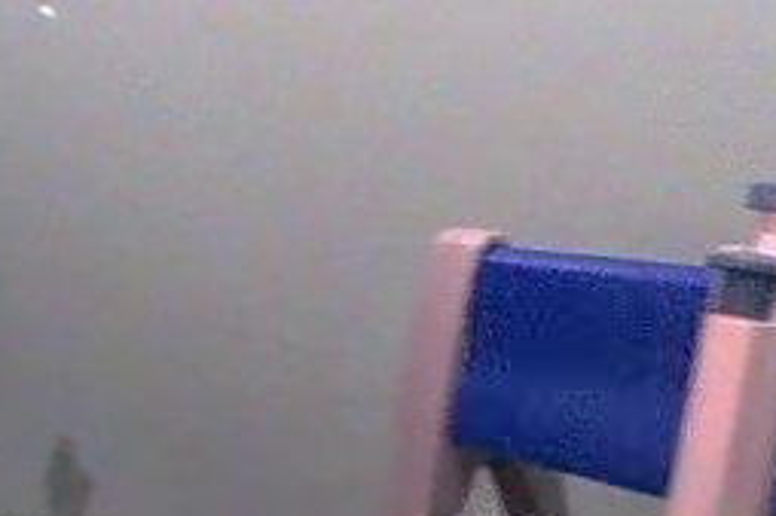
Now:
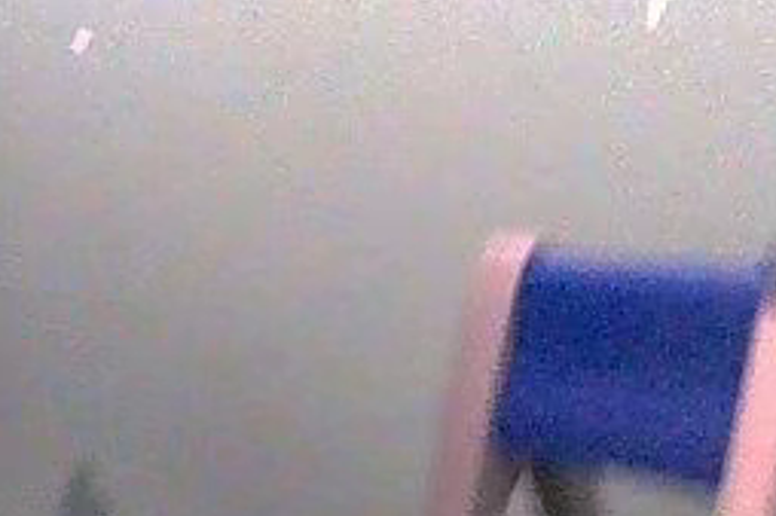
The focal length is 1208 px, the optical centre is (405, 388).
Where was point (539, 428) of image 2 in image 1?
[492, 427]
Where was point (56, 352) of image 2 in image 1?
[33, 328]
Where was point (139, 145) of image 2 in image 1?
[105, 118]
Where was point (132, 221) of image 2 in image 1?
[102, 196]
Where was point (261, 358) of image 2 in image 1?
[232, 337]
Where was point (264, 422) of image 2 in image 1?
[237, 402]
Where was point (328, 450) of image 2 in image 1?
[301, 431]
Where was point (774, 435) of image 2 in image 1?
[717, 449]
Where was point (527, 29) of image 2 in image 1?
out of view
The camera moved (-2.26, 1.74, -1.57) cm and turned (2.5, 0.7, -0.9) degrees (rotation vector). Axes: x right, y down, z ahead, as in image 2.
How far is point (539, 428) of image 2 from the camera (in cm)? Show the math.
In image 1: (492, 427)
Lens distortion: small
Corrected for the turn = (492, 427) rotated by (-2.5, -0.7, 0.9) degrees = (476, 481)
Disparity in x = 476 - 539 = -63 px
Pixels from centre = 476 - 405 = 71 px
Depth = (focal length * move right - pixels from centre * move ahead) / disparity = (1208 * (-2.26) - 71 * (-1.57)) / (-63) = (-2730.08 - (-111.47)) / (-63) = -2618.61 / (-63) = 41.6 cm
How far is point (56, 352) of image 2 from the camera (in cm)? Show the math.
In image 1: (33, 328)
Lens distortion: small
Corrected for the turn = (33, 328) rotated by (-2.5, -0.7, 0.9) degrees = (18, 375)
Disparity in x = 18 - 56 = -38 px
Pixels from centre = 18 - 405 = -387 px
Depth = (focal length * move right - pixels from centre * move ahead) / disparity = (1208 * (-2.26) - (-387) * (-1.57)) / (-38) = (-2730.08 - 607.59) / (-38) = -3337.67 / (-38) = 87.8 cm
